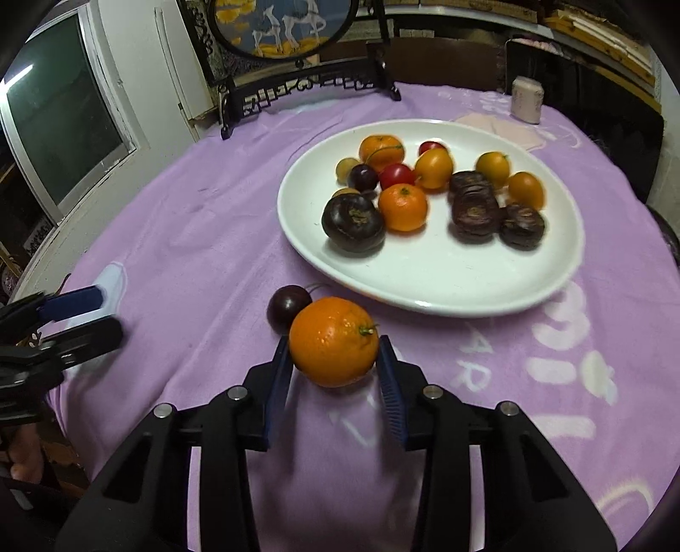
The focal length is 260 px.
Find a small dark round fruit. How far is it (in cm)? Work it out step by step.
Pixel: (289, 305)
Edge pixels: (271, 326), (300, 287)
Size in the image = sqrt((300 - 271)**2 + (326 - 287)**2) = 49 px
Actual size ~ 2.9 cm
Depth = focal length * actual size / size in the image = 260 * 2.9 / 49 = 15.4 cm
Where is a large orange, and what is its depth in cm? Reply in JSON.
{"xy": [333, 342], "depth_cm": 10.1}
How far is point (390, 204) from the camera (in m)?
0.17
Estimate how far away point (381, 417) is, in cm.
12.0
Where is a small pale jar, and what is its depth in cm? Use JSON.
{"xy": [527, 99], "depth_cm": 29.7}
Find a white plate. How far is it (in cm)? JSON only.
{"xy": [425, 276], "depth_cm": 16.2}
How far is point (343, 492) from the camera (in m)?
0.10
